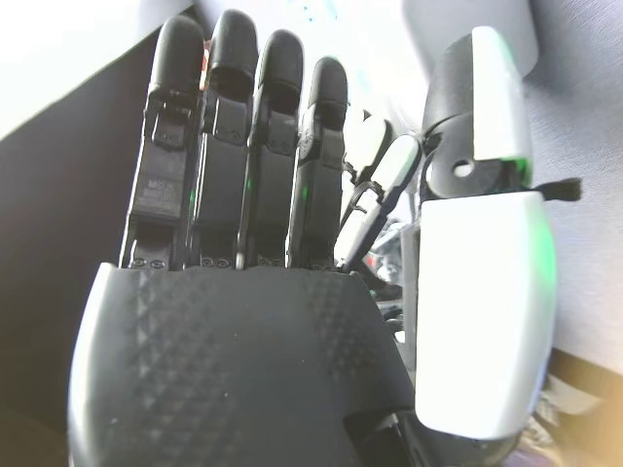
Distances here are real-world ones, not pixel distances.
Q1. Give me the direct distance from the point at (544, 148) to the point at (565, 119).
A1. 20 millimeters

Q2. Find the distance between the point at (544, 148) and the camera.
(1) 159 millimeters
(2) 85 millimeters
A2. 1

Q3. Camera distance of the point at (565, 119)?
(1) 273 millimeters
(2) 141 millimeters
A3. 2

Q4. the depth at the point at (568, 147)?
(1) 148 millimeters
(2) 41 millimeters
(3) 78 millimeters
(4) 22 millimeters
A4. 1

